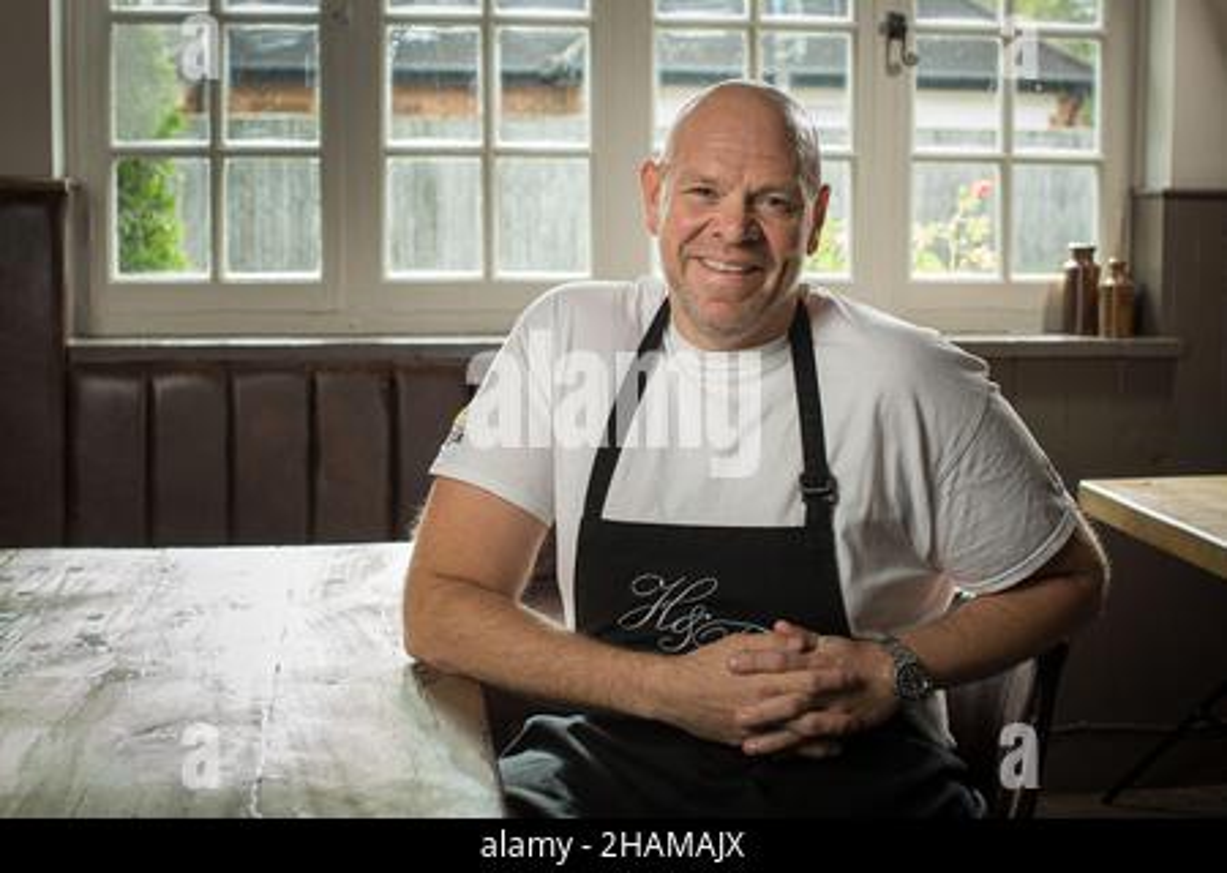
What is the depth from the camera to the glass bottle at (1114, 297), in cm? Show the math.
Edge pixels: (1116, 257), (1116, 338)
True span across the view ≈ 19.9 cm
Apparent span = 338 - 257 = 81 px
Focal length ≈ 1570 px
Distance from the camera = focal length × true span / apparent span = 1570 × 19.9 / 81 = 385.7 cm
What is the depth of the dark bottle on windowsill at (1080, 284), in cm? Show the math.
Edge pixels: (1082, 243), (1078, 336)
True span across the view ≈ 23.2 cm
Apparent span = √((1082 - 1078)² + (336 - 243)²) = 93 px
Distance from the camera = focal length × true span / apparent span = 1570 × 23.2 / 93 = 391.7 cm
